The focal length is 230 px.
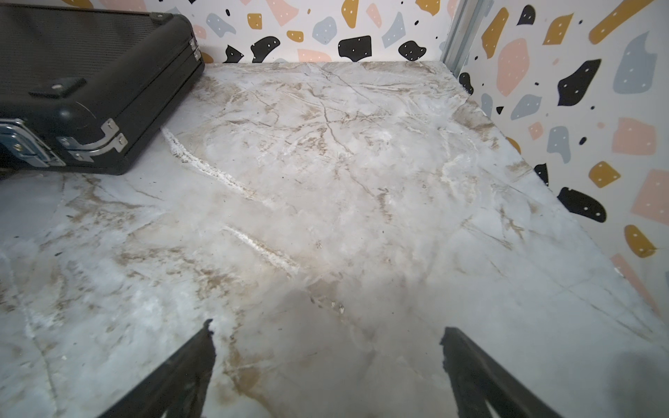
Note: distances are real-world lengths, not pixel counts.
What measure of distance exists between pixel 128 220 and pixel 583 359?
32.3 cm

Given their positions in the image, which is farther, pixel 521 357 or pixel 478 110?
pixel 478 110

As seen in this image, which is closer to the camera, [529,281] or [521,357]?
[521,357]

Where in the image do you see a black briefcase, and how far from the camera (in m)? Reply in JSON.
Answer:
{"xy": [90, 79], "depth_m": 0.185}

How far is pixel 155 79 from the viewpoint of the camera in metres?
0.234

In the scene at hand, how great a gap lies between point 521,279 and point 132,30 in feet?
1.390

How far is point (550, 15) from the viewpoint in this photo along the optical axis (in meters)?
0.270

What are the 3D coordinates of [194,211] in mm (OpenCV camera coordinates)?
(-111, 4, 192)

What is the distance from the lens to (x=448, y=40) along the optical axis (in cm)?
38.7

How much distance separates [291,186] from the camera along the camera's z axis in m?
0.212

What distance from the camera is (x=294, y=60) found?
39.3cm

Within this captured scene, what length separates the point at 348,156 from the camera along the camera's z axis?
0.238 meters

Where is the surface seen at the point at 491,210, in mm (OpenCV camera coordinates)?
(141, 3, 204)

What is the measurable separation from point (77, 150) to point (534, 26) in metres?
0.489

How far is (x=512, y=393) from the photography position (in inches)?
2.47

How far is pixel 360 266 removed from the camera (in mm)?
170

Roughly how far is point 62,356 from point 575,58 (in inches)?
19.00

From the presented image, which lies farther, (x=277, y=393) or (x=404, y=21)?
(x=404, y=21)
